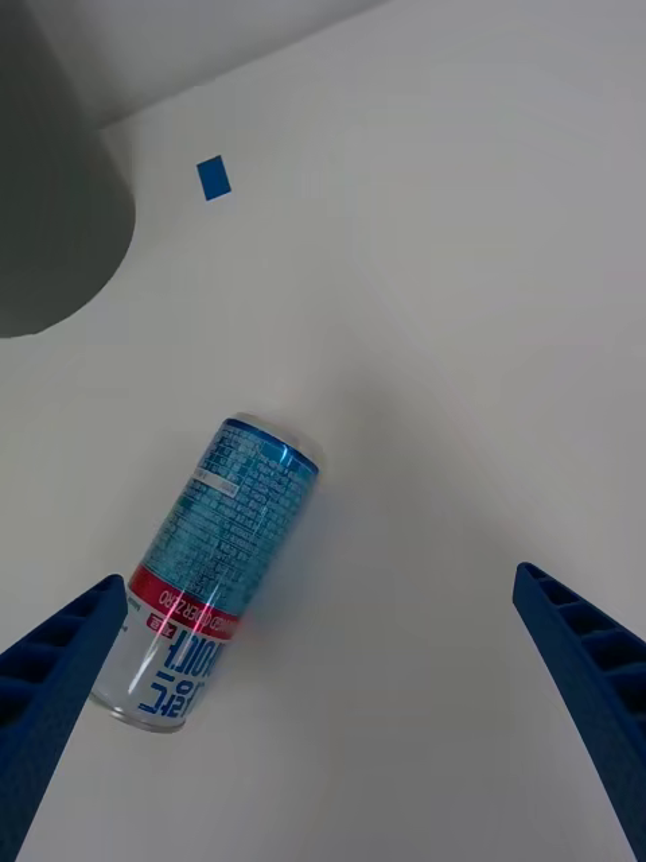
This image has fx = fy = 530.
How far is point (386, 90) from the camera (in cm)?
37.1
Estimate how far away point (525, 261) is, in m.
0.300
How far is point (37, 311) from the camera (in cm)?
33.7
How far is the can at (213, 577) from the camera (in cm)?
23.3
